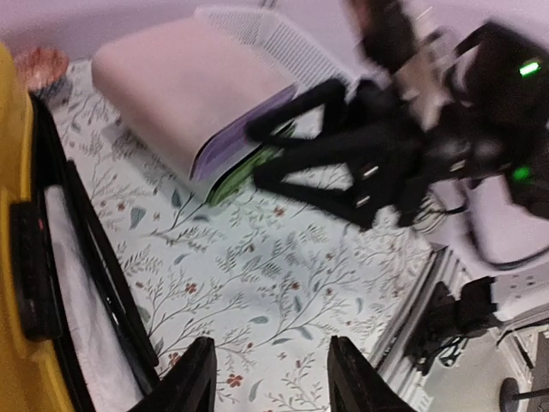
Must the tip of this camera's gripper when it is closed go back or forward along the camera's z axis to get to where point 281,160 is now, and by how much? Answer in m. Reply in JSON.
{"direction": "forward", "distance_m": 0.060}

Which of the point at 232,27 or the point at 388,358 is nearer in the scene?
the point at 388,358

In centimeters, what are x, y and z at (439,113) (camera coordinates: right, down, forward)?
(10.9, -5.7, 16.2)

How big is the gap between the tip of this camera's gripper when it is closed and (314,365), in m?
0.30

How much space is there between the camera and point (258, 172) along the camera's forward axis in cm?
15.8

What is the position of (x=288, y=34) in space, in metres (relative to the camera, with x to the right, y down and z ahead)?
(0.042, -0.413, 0.642)

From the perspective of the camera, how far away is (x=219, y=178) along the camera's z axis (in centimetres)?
35.9

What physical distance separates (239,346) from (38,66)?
546 millimetres

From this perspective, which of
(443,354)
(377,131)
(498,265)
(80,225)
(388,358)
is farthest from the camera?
(498,265)

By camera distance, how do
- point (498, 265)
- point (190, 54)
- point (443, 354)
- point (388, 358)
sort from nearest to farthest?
point (190, 54), point (388, 358), point (443, 354), point (498, 265)

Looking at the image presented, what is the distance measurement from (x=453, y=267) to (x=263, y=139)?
0.60 meters

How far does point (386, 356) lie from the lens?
392mm

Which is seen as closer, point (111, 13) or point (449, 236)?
point (111, 13)

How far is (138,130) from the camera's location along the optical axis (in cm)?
30.2

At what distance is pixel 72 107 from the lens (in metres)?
0.38

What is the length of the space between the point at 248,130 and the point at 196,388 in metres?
0.16

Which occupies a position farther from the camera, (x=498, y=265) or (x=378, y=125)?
(x=498, y=265)

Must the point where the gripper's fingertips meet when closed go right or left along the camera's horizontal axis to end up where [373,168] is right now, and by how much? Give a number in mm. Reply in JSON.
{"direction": "right", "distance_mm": 54}

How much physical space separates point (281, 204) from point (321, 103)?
10.93 inches

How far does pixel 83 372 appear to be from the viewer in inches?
5.77

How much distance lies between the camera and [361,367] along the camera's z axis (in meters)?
0.07

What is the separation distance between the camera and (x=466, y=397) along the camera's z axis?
405mm

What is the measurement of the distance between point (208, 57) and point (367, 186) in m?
0.28

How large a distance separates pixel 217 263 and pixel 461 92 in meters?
0.32

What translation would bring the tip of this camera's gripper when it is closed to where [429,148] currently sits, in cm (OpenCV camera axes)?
(8.7, -8.2, 5.1)

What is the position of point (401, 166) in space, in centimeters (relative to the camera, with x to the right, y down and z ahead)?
(7.0, -1.9, 14.6)

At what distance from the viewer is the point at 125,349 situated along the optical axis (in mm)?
189
